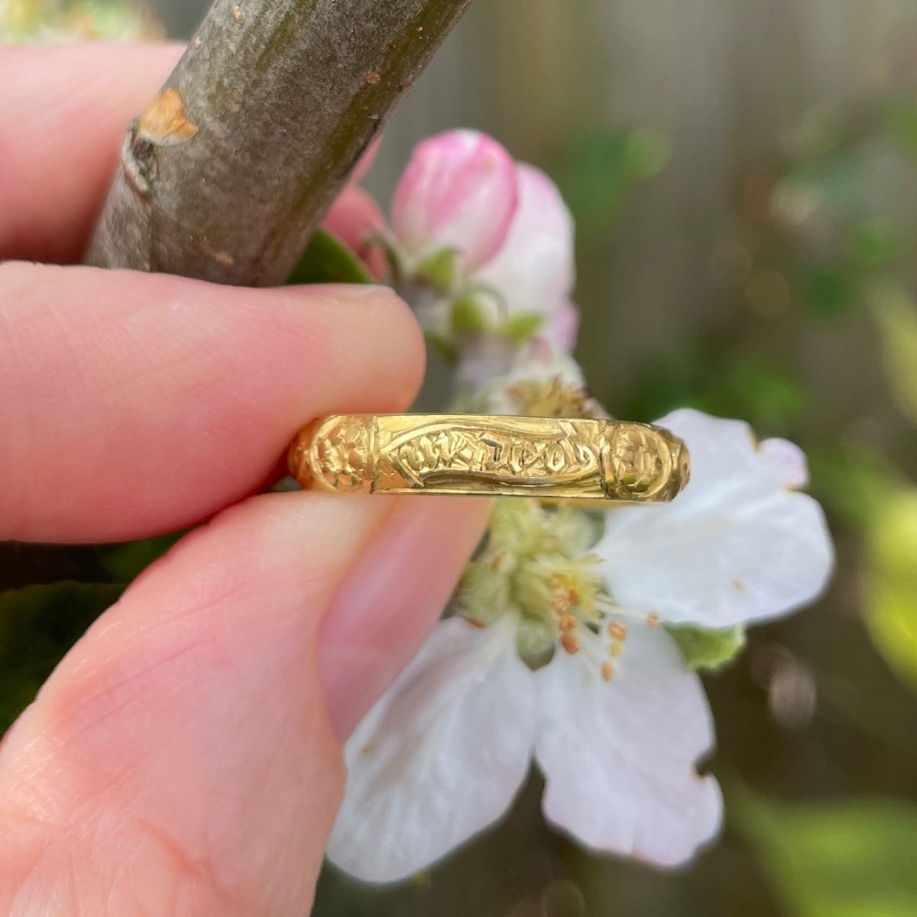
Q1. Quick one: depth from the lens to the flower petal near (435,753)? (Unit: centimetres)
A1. about 7.2 centimetres

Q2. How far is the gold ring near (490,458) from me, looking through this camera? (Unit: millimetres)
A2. about 61 millimetres

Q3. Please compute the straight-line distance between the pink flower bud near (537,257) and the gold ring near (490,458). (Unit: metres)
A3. about 0.027 metres

